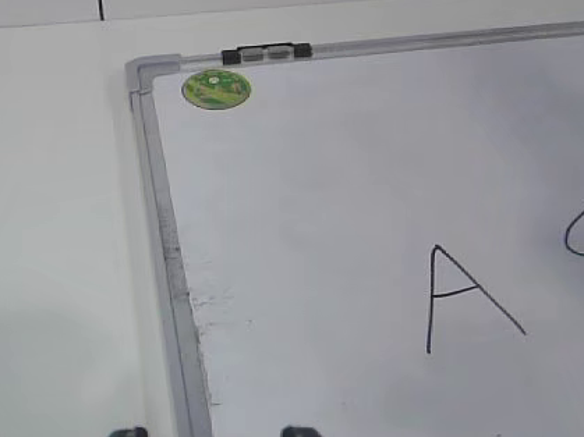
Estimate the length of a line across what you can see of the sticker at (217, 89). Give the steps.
Actual span: about 5.3 cm
Edges: (183, 89), (250, 89)
Span in the image = 250 - 183 = 67 px
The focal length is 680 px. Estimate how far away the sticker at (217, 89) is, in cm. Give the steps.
Distance = focal length * actual span / span in the image = 680 * 5.3 / 67 = 53.8 cm
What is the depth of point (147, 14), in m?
0.622
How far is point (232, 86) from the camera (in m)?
0.544
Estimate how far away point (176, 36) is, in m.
0.596
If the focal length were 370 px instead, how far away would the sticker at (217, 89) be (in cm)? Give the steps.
Distance = focal length * actual span / span in the image = 370 * 5.3 / 67 = 29.3 cm
